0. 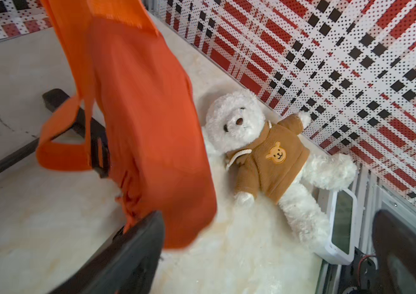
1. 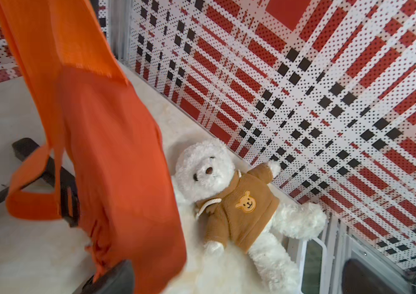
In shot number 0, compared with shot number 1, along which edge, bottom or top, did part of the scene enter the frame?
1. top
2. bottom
2. bottom
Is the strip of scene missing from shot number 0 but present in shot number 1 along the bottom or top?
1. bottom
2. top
2. top
